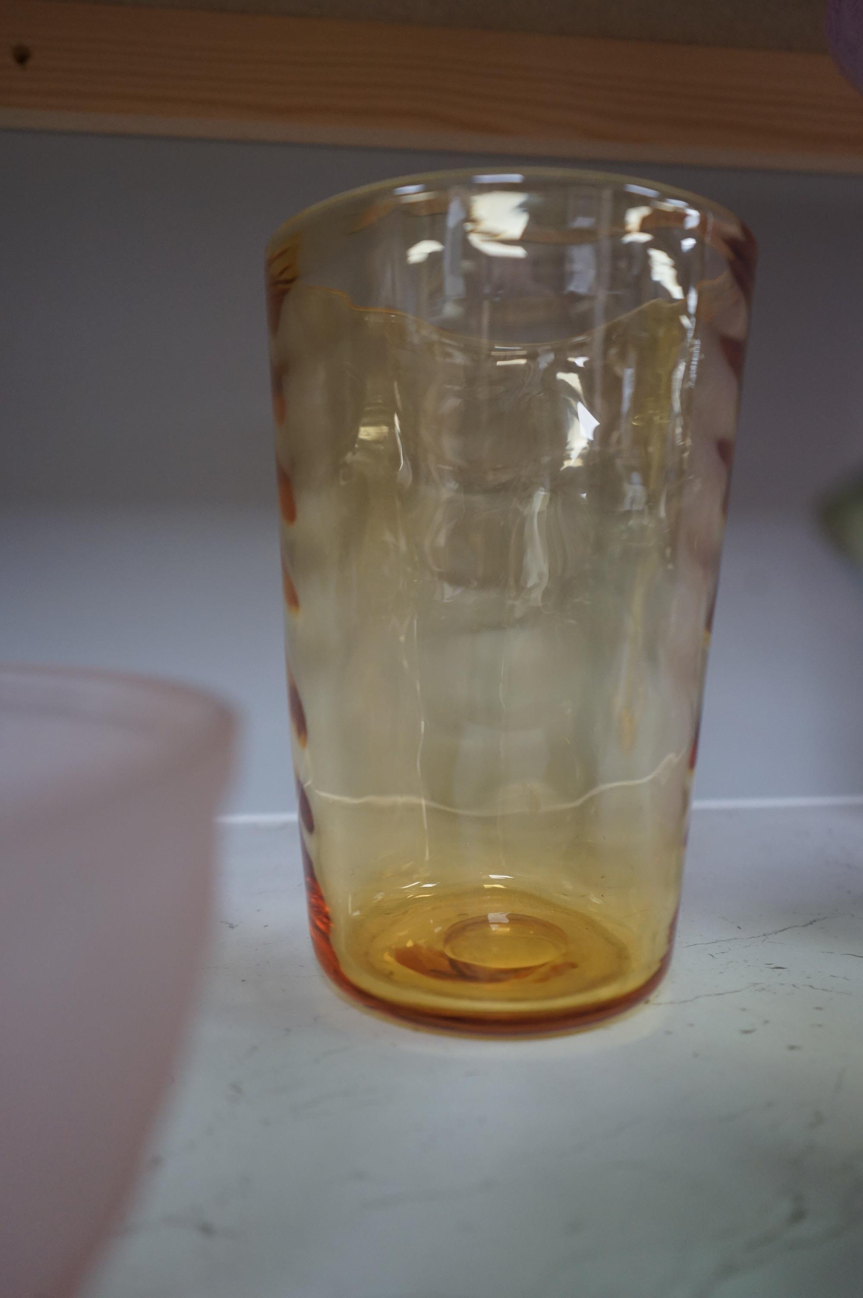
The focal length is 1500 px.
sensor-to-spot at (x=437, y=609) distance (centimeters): 44
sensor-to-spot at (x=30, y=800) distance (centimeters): 56
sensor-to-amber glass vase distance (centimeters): 45
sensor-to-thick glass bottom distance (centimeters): 40
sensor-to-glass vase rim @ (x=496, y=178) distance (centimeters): 38
